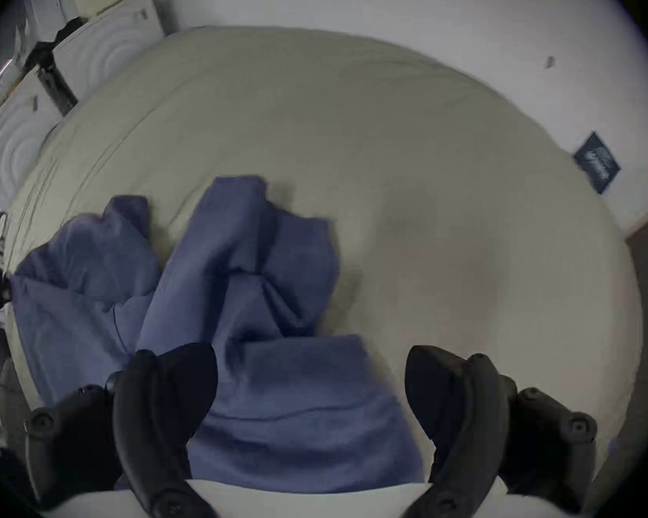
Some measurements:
dist point (274, 85) to point (397, 87) (millimetres)? -> 183 millimeters
From this vantage point, how far off is point (397, 87) (millimetres)? -> 254 millimeters
what's the real distance point (358, 247) to point (362, 96)
(Unit: millimetres) -> 218 millimeters
Between point (325, 138) and point (362, 96), which is at greater depth? -> point (362, 96)
What's the range from the camera to point (143, 135) (millimetres)? -> 197 millimeters
Point (143, 135) to point (213, 145), how far (millimetres)? -> 138 millimeters
